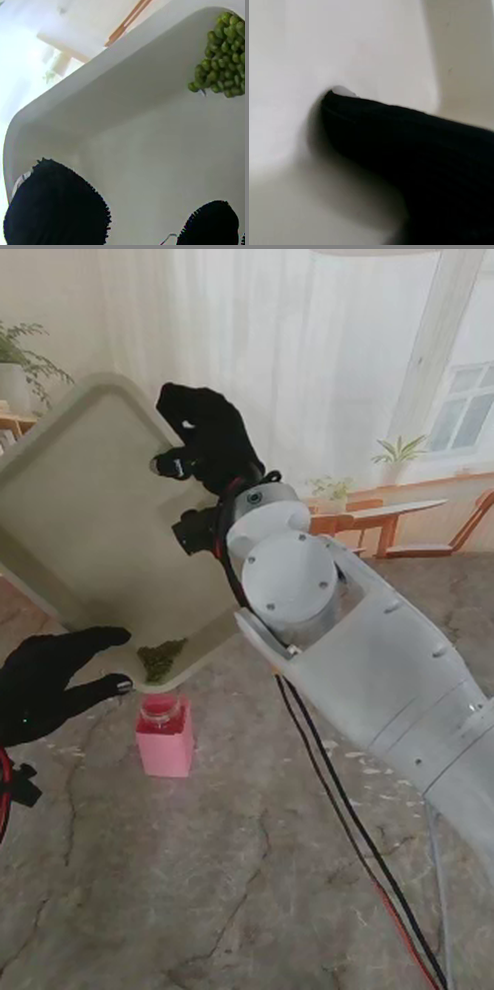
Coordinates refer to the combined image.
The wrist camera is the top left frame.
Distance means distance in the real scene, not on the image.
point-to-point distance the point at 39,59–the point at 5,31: 12 cm
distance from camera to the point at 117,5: 81 cm
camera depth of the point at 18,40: 92 cm
